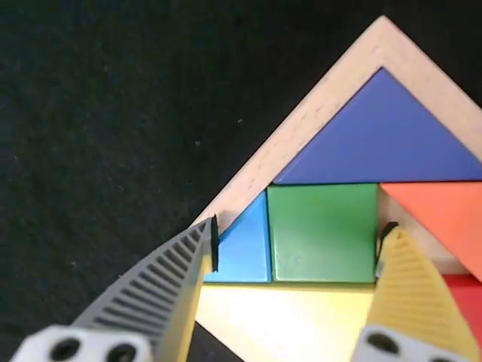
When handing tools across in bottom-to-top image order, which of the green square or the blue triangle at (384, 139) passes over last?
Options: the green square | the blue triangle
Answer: the blue triangle
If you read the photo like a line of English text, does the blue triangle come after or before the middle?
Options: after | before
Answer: after
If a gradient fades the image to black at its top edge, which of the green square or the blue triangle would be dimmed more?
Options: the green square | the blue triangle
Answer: the blue triangle
